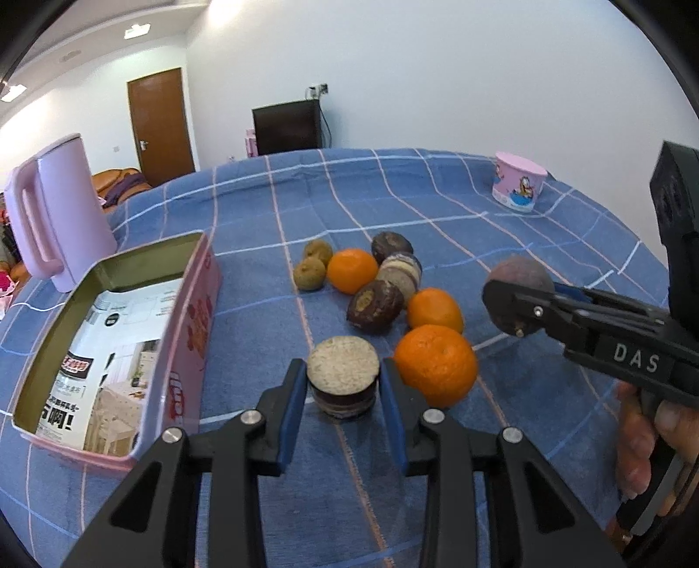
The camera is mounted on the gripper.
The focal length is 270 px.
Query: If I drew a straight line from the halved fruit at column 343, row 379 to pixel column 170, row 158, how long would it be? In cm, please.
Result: 447.7 cm
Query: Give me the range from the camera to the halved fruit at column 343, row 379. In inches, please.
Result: 4.4 in
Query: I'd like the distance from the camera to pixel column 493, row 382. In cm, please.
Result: 14.1 cm
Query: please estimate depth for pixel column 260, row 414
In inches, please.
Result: 3.1 in
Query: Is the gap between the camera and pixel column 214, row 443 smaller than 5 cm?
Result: no
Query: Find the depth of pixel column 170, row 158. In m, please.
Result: 3.036 m
